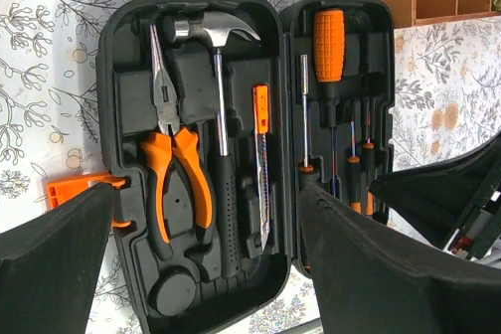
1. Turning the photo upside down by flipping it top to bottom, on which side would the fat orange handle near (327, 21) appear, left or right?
right
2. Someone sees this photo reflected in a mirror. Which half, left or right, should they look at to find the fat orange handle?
left
